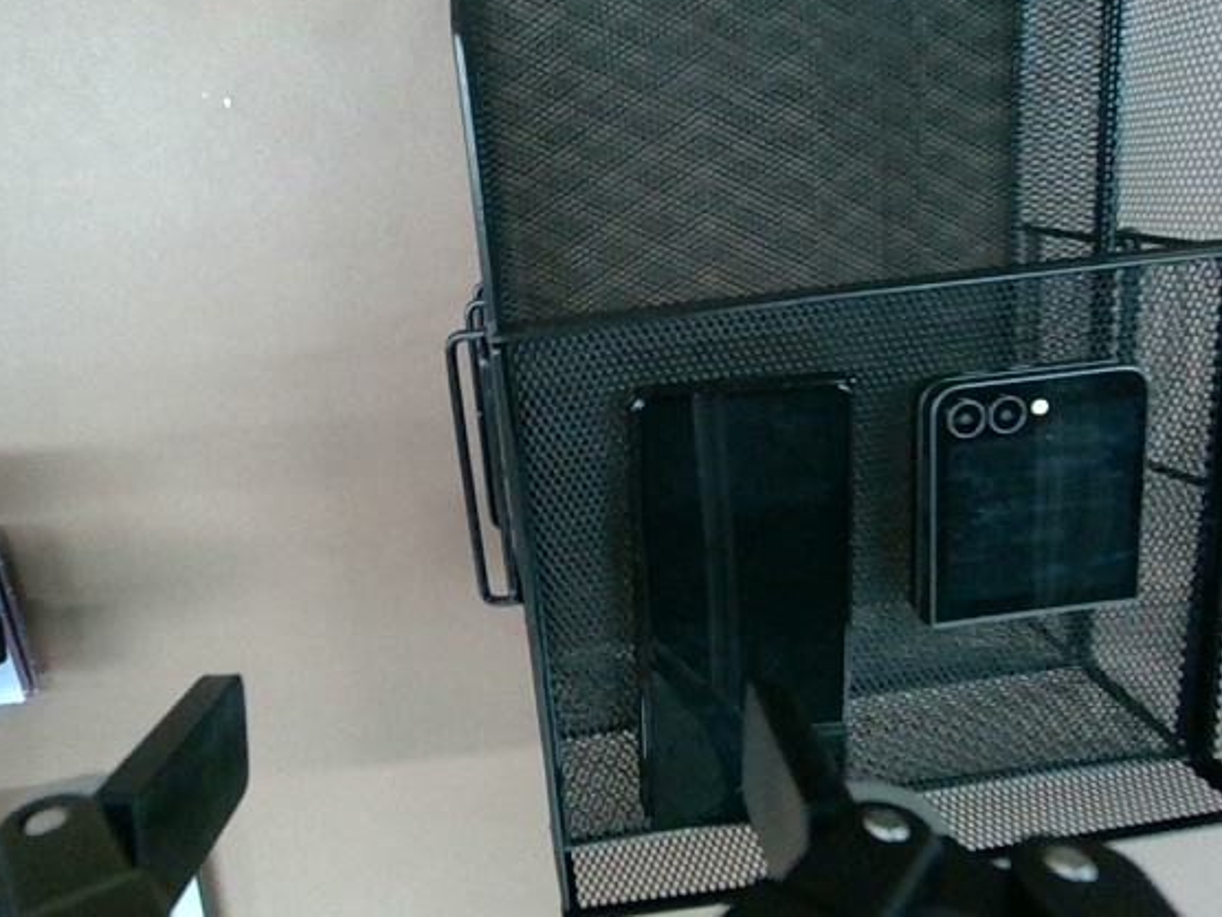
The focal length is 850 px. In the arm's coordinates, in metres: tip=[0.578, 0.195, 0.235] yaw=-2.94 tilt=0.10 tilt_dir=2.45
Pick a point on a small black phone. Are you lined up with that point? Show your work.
Small black phone: at (1029, 456)
Going straight down, the gripper lands at: (500, 519)
Error right in the image ≈ 0.166 m
Error up in the image ≈ 0.017 m
Image right, in the arm's axes = (cos(yaw), sin(yaw)) = (cos(-2.94), sin(-2.94)) = (-0.980, -0.200)
Image up, in the arm's axes = (-sin(yaw), cos(yaw)) = (0.200, -0.980)
Move = error right × image right + error up × image up = 0.166 × (-0.980, -0.200) + 0.017 × (0.200, -0.980) = (-0.159, -0.050) m
Target = tip + move = (0.578, 0.195) + (-0.159, -0.050) = (0.419, 0.145) m
Length of the move = √((-0.159)² + (-0.050)²) = 0.167 m
Lined up (within 0.02 m)? 0.167 ≥ 0.02, so no
